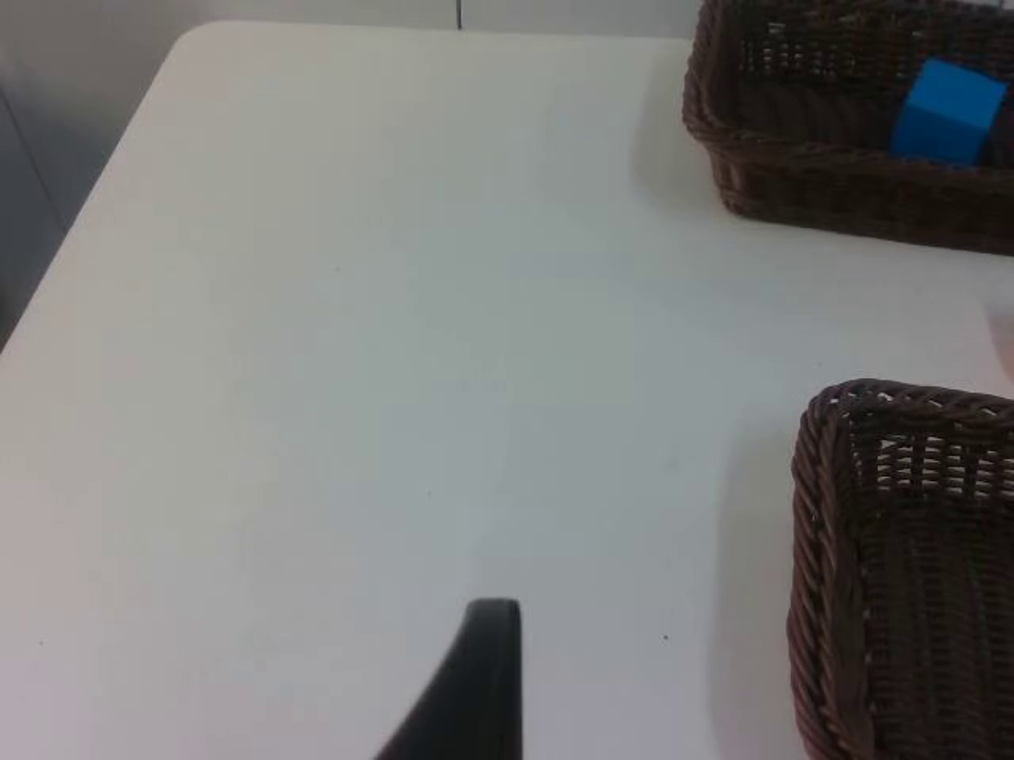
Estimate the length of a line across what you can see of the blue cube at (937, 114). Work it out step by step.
Real span ≈ 4.8 cm
Opposite edges: (906, 101), (986, 134)
Span in the image = √((986 - 906)² + (134 - 101)²) = 87 px
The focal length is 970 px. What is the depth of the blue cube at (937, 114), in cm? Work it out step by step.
Distance from the camera = focal length · real span / span in the image = 970 · 4.8 / 87 = 53.5 cm
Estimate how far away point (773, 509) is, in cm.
46.8
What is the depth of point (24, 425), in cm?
49.9
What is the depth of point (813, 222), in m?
0.594
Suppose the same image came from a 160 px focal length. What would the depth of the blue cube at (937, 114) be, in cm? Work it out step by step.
Distance from the camera = focal length · real span / span in the image = 160 · 4.8 / 87 = 8.8 cm
